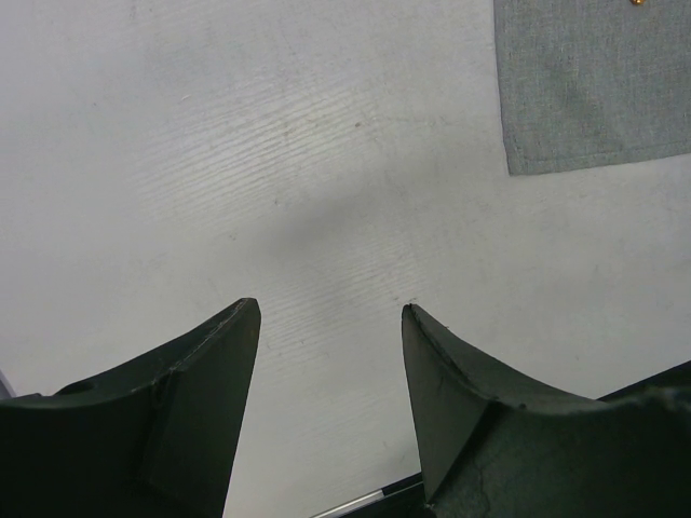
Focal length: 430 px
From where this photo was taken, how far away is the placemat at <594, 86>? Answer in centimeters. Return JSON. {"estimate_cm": 28.8}
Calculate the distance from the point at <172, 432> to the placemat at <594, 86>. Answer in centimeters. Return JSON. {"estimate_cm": 33.0}
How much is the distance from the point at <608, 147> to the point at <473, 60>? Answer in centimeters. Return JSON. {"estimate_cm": 11.6}
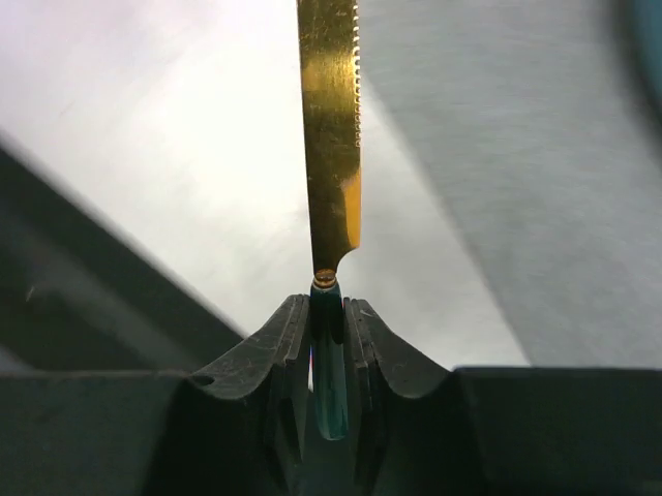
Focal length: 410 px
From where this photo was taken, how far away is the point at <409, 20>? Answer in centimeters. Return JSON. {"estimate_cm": 20.6}
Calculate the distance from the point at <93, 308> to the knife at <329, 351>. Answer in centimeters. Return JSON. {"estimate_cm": 21.2}
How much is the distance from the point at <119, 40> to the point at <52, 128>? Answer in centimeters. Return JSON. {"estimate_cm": 6.8}
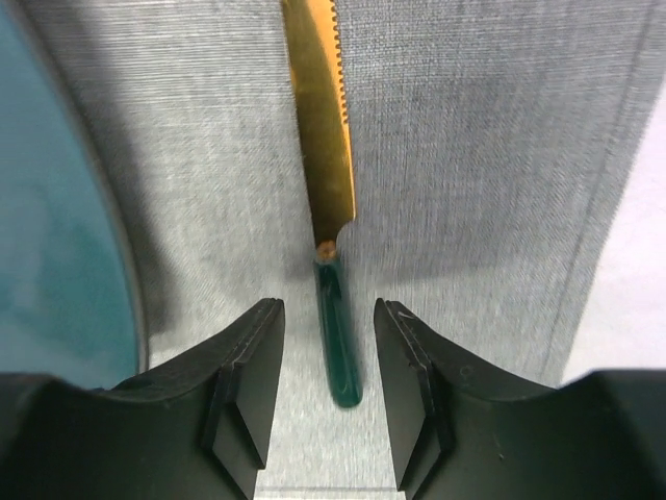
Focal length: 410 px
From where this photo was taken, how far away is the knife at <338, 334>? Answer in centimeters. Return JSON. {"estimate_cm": 16.8}
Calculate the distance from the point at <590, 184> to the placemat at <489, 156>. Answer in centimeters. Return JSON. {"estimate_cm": 3.8}
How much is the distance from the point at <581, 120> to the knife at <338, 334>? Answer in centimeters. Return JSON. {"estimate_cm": 11.4}
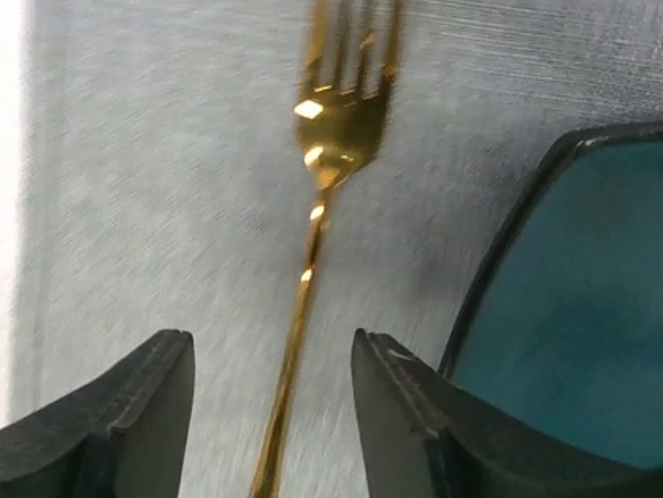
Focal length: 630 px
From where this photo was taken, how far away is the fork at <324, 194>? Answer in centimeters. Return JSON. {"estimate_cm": 17.2}
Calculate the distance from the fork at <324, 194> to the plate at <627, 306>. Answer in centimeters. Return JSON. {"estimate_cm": 8.1}
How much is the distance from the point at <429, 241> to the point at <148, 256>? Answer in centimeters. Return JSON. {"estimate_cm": 8.3}
